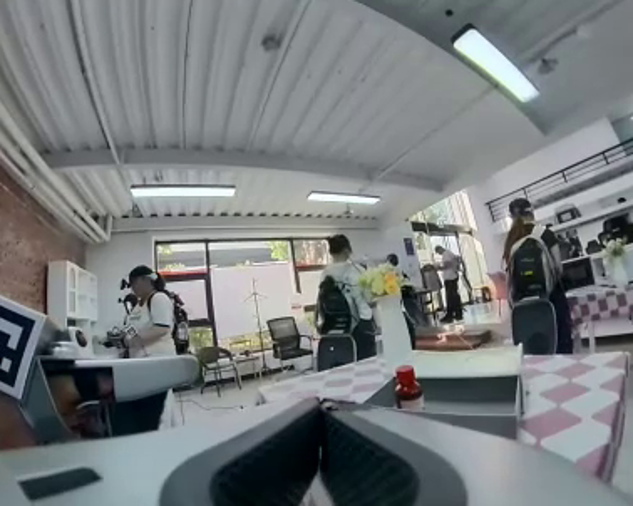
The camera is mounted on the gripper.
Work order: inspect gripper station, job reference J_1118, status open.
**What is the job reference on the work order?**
The job reference is J_1118.

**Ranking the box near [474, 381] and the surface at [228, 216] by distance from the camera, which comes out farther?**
the surface at [228, 216]

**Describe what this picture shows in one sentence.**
A wide-angle view from a gripper shows a bright room with a corrugated white ceiling, several people wearing backpacks, and a checkered table holding flowers, a small bottle and a shallow tray.

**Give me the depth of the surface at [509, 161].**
approximately 3.20 m

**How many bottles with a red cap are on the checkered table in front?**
There is one bottle with a red cap.

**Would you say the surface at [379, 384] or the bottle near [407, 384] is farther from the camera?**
the surface at [379, 384]

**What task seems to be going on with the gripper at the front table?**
Possibly handling a small bottle

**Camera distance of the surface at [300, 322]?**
approximately 4.59 m

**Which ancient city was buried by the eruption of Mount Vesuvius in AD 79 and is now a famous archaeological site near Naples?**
The city was Pompeii.

